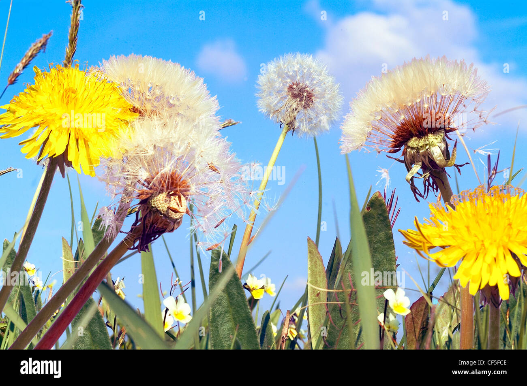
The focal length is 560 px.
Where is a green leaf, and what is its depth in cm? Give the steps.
Location: (362, 267)
Endpoints: (346, 157), (373, 348)
Size in the image = sqrt((373 - 346)^2 + (348 - 157)^2) = 193 px
True size ≈ 5.3 cm
Depth = focal length * true size / size in the image = 560 * 5.3 / 193 = 15.4 cm
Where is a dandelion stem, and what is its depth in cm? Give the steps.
Location: (465, 291)
Endpoints: (441, 169), (471, 347)
Size in the image = sqrt((471 - 441)^2 + (347 - 169)^2) = 181 px
True size ≈ 6.5 cm
Depth = focal length * true size / size in the image = 560 * 6.5 / 181 = 20.1 cm
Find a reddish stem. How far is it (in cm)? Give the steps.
Location: (85, 292)
Endpoints: (40, 349), (138, 227)
Size in the image = sqrt((138 - 40)^2 + (349 - 227)^2) = 156 px
True size ≈ 5.1 cm
Depth = focal length * true size / size in the image = 560 * 5.1 / 156 = 18.3 cm
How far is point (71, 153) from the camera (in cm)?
20.7
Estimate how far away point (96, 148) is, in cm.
20.8
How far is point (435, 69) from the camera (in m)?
0.257
